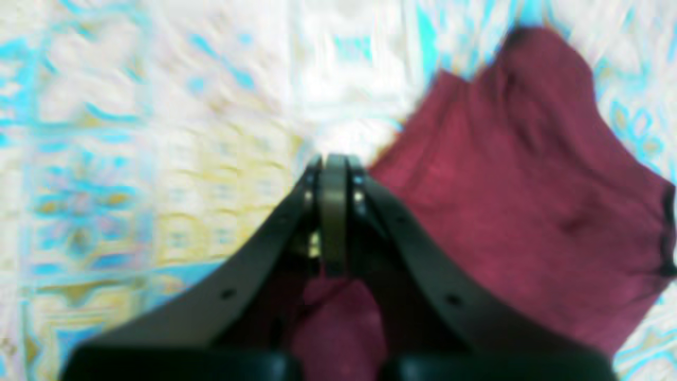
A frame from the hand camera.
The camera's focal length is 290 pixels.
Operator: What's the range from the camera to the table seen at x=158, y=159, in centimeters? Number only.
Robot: 18
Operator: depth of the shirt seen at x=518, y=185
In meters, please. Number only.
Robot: 0.18
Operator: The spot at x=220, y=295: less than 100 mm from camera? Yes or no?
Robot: yes
